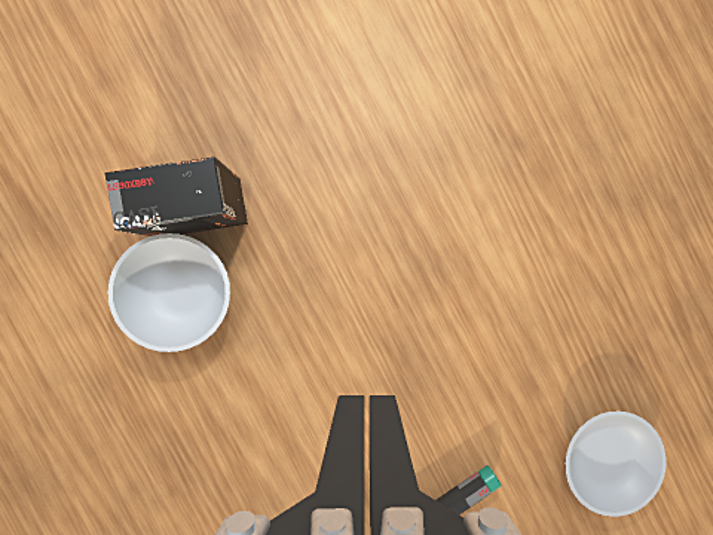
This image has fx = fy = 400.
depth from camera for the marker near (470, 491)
29.7 cm
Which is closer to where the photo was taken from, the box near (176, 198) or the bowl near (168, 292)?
the box
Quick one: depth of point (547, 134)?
31.5 cm
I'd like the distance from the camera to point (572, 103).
31.5 cm
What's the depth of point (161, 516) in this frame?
30.7 cm
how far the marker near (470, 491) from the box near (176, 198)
28.8 cm
